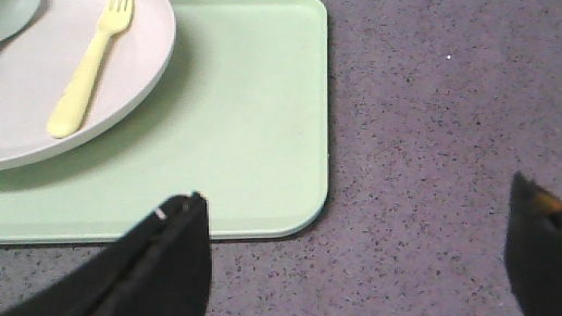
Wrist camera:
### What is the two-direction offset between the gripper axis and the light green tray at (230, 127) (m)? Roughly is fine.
left by 0.09; down by 0.10

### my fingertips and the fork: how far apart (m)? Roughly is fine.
0.36

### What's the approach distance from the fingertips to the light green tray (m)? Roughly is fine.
0.27

